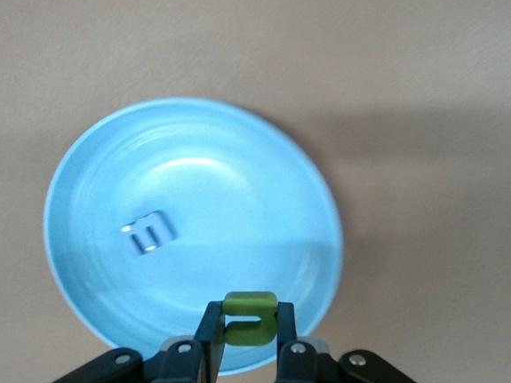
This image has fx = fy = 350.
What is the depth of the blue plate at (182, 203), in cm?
23.4
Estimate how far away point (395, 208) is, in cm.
23.8
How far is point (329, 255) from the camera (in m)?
0.227
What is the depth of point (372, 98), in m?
0.220
